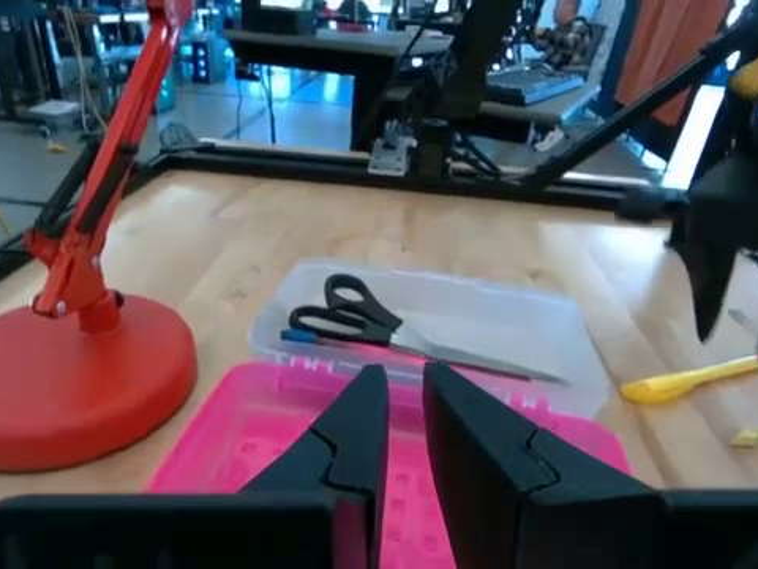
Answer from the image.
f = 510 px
* **lateral gap to the pink pen at 739,441:** right by 22.6 cm
* **fingertips to the pink pen at 739,441 along approach axis:** 16.4 cm
